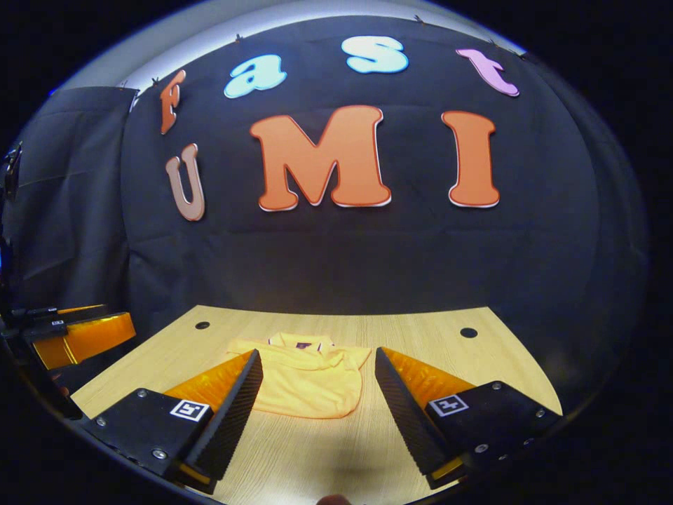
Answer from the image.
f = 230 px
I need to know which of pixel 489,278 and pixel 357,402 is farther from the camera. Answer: pixel 489,278
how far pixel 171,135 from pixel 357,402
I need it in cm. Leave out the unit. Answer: 105.3
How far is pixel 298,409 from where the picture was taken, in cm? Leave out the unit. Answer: 29.1
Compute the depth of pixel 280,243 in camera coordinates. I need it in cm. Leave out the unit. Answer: 62.1
